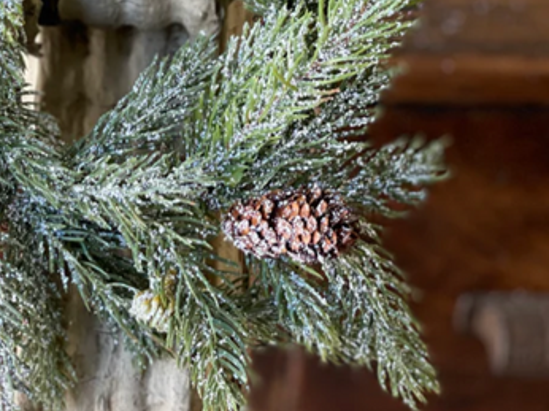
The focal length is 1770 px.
sensor-to-pine cone at (x=292, y=226) distance: 51.4 cm.
measured distance the evergreen wreath at (x=188, y=127) to the pine cone at (x=292, y=226): 4.5 cm.
depth at the surface at (x=2, y=64): 52.7 cm.
the evergreen wreath z-depth: 53.6 cm.
true distance the surface at (x=324, y=57) to the surface at (x=161, y=192): 6.3 cm.
the surface at (x=324, y=57) distance from lens: 50.6 cm.
lens-to-surface at (x=161, y=192) distance: 52.2 cm.
